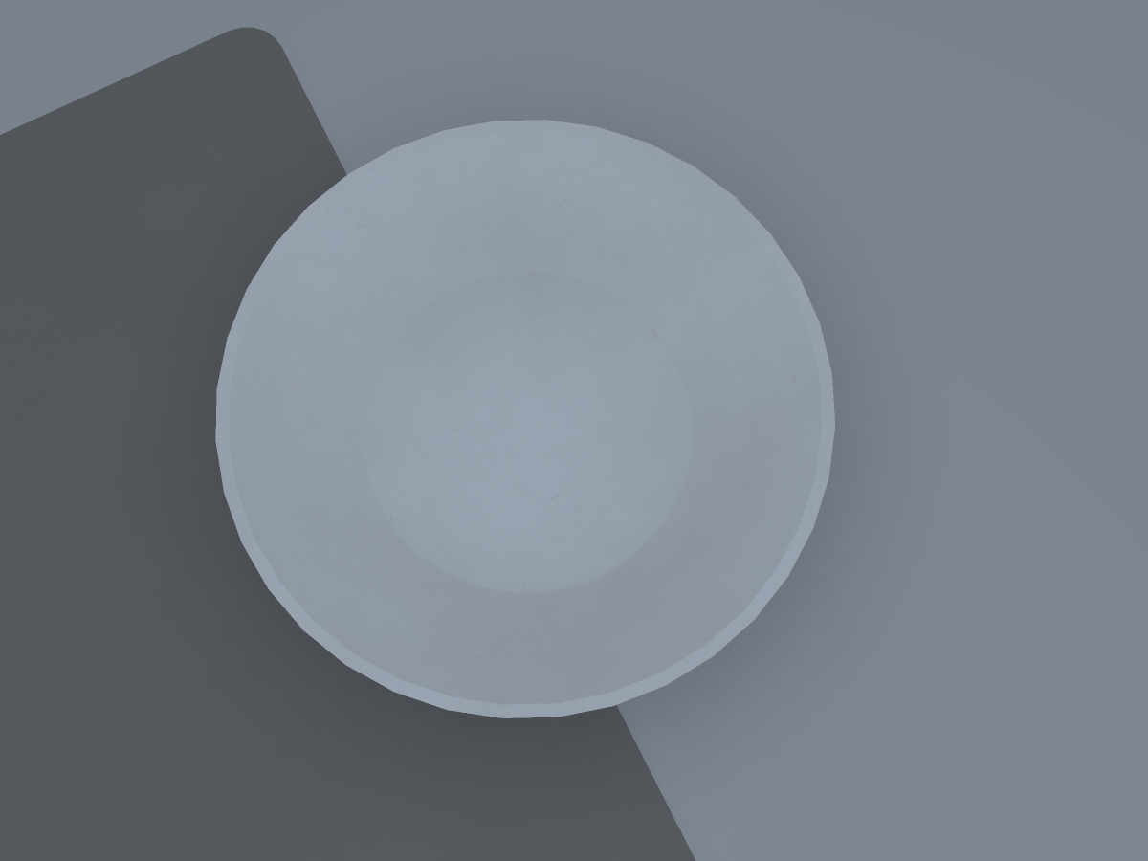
The distance from the camera to the plate at (525, 419) is forty-six centimetres.
From the viewpoint of this photo, the spot at pixel (672, 622) is forty-four centimetres away.
Measured in 3D, the distance from the spot at pixel (457, 653) to the plate at (525, 419) is six centimetres.
The depth at the spot at pixel (328, 542) is forty-five centimetres.
A straight line from the spot at pixel (328, 542) to the spot at pixel (672, 622) would be eight centimetres long.
In camera coordinates, the spot at pixel (483, 738) has a depth of forty-five centimetres.
